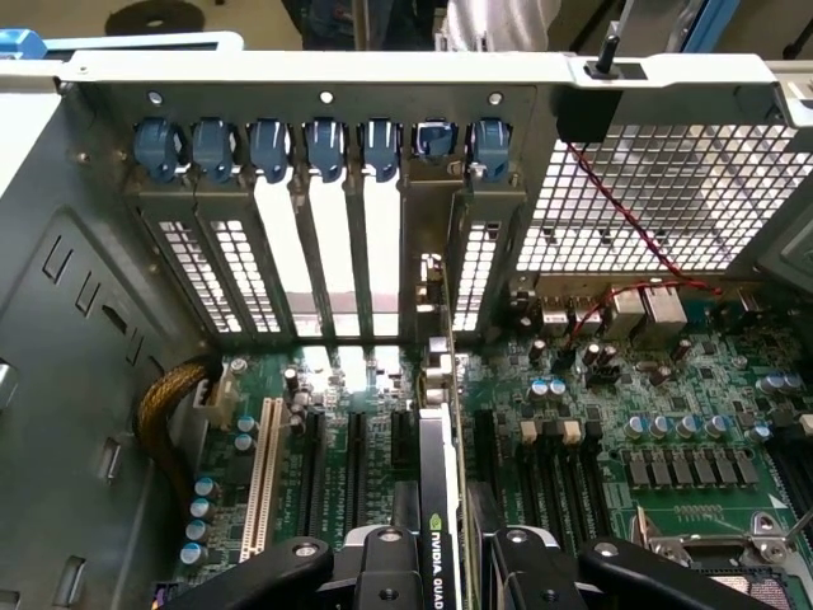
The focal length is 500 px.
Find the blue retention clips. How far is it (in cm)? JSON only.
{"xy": [325, 148], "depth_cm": 17.6}
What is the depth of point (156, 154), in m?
0.17
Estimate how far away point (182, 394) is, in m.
0.19
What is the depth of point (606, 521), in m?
0.22
